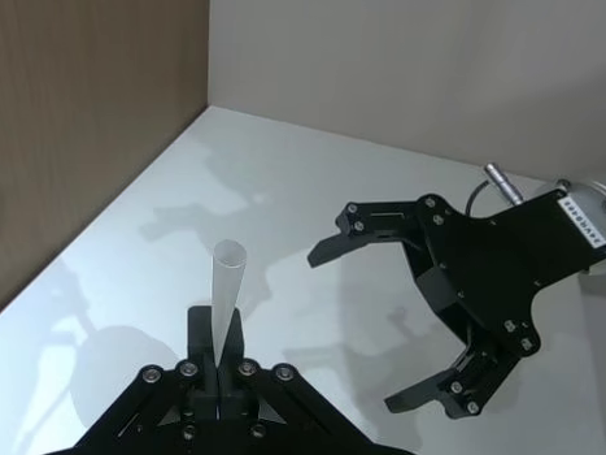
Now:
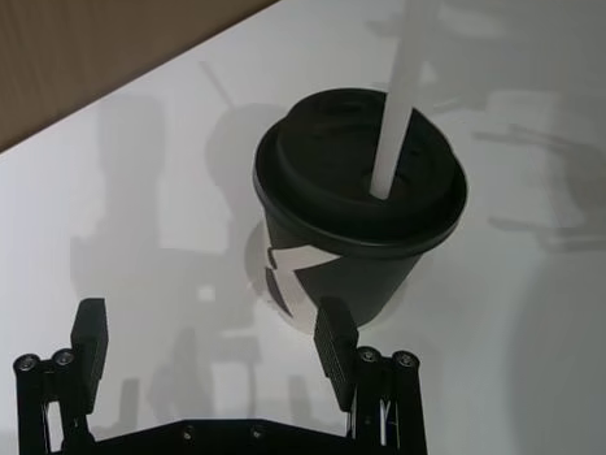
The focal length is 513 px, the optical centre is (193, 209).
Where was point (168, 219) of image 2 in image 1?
out of view
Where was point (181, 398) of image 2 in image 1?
out of view
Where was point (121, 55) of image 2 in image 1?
[6, 288]
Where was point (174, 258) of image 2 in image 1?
out of view
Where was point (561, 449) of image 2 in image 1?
out of view
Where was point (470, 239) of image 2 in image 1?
hidden
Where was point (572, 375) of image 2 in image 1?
out of view
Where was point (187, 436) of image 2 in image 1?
on the gripper
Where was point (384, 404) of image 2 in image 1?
on the gripper
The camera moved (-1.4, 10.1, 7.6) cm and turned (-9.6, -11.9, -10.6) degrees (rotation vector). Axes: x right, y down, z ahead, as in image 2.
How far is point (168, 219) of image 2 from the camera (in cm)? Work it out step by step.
Same point in image 1: out of view, so can't triangulate
Depth ≈ 33.6 cm
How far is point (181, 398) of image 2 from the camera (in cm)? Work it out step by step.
Same point in image 1: out of view, so can't triangulate
Depth ≈ 25.4 cm
